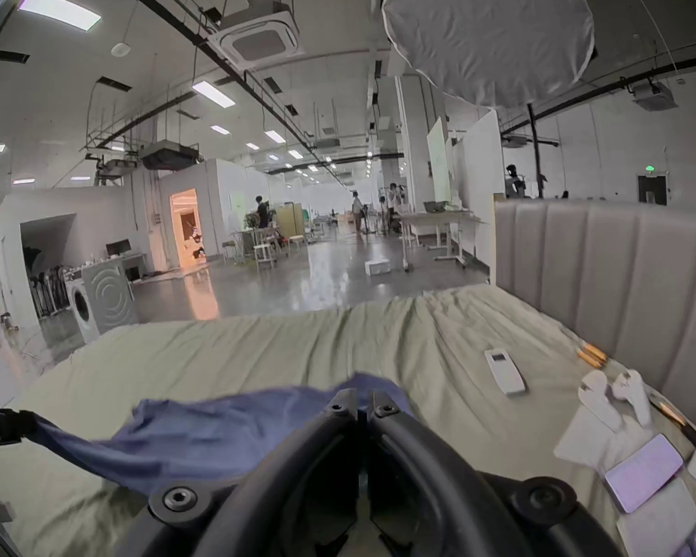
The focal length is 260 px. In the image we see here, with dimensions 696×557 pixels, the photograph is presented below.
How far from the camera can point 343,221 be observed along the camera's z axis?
685.8 centimetres

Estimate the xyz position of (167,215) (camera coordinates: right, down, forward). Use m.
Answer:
(-5.475, -1.902, 6.531)

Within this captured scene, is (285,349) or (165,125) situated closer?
(285,349)

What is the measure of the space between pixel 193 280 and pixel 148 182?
4183 millimetres

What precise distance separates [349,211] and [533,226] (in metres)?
6.555

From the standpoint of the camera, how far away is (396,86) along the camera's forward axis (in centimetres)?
512.4

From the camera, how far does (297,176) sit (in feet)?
23.510

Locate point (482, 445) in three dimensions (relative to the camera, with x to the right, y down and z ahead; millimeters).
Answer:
(202, 255, 305)

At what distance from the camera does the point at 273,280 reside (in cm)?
387.6

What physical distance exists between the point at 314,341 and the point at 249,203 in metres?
7.663

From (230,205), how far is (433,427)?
307.29 inches

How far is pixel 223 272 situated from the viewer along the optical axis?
203.42 inches

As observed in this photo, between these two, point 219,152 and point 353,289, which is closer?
point 353,289

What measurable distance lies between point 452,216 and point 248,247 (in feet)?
16.869

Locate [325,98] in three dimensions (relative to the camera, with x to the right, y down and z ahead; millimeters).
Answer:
(-748, -5381, 6546)

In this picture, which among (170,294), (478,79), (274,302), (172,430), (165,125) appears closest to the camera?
(172,430)

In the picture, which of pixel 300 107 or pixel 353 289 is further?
pixel 300 107

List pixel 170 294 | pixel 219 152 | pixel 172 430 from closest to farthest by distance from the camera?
pixel 172 430 < pixel 170 294 < pixel 219 152

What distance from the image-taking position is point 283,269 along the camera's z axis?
453.3 cm

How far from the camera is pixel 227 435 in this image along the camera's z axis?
39.4 cm

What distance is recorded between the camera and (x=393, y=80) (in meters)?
5.492

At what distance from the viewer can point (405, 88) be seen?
5.022 metres

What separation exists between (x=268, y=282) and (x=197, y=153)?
5.639 meters
